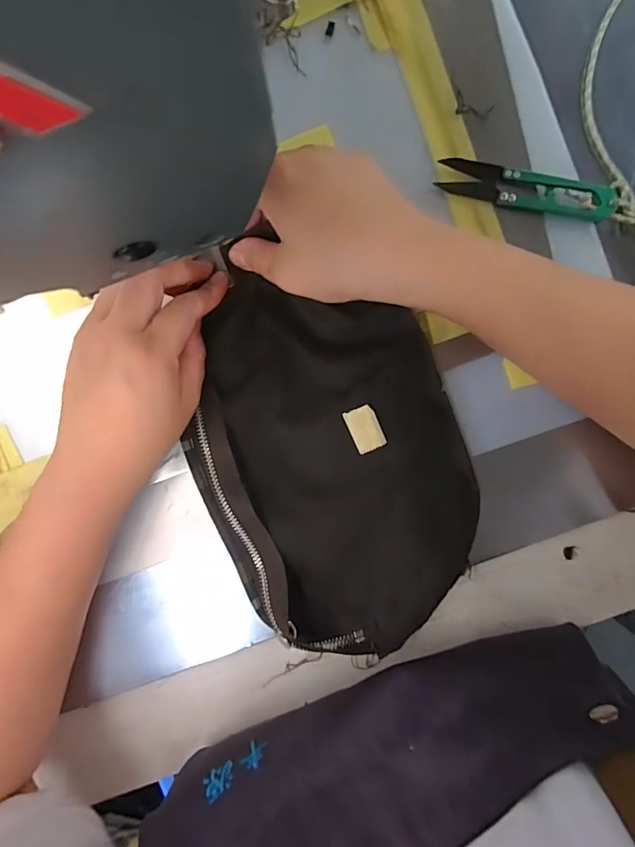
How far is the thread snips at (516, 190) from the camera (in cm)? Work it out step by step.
Endpoints: (440, 164), (619, 199)
True span ≈ 11.0 cm
Apparent span = √((619 − 440)² + (199 − 164)²) = 182 px
Focal length ≈ 450 px
Depth = focal length × true span / apparent span = 450 × 11.0 / 182 = 27.2 cm
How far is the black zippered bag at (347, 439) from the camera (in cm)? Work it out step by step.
Endpoints: (328, 304), (328, 653)
True span ≈ 21.6 cm
Apparent span = 653 − 304 = 349 px
Depth = focal length × true span / apparent span = 450 × 21.6 / 349 = 27.9 cm
